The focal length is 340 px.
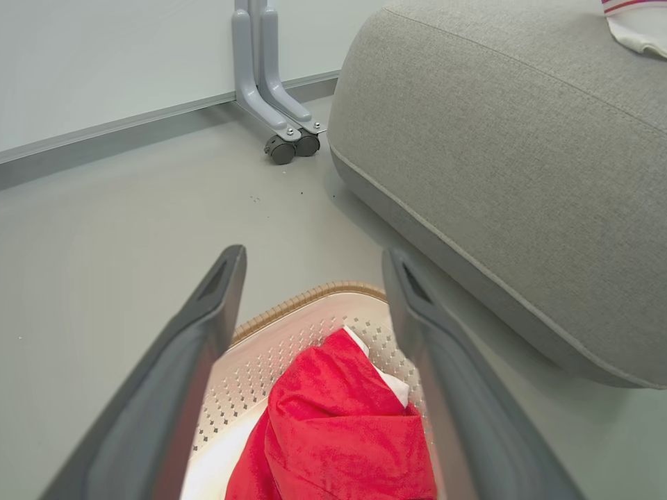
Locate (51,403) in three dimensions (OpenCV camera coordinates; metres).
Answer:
(-0.321, 0.176, 0.355)

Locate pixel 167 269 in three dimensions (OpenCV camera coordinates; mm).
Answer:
(-250, 30, 492)

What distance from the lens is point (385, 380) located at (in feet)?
1.168

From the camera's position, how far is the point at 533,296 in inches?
15.95

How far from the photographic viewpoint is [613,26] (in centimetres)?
36.9

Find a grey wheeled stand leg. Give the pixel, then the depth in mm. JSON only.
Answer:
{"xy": [282, 138], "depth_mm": 672}

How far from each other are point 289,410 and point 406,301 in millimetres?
298

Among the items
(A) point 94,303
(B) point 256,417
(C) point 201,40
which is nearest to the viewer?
(B) point 256,417

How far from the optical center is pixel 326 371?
35.7cm

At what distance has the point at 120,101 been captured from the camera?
567 millimetres

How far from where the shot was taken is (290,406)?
34.1 centimetres

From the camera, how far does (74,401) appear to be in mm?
361

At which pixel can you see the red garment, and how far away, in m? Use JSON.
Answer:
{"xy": [338, 431], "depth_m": 0.326}

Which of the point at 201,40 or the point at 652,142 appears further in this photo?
the point at 201,40

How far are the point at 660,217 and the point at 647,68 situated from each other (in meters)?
0.149

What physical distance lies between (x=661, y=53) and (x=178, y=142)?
0.749 m

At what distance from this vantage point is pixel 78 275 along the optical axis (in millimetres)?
458

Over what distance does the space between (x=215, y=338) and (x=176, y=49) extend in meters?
0.685

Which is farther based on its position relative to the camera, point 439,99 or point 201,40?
point 201,40
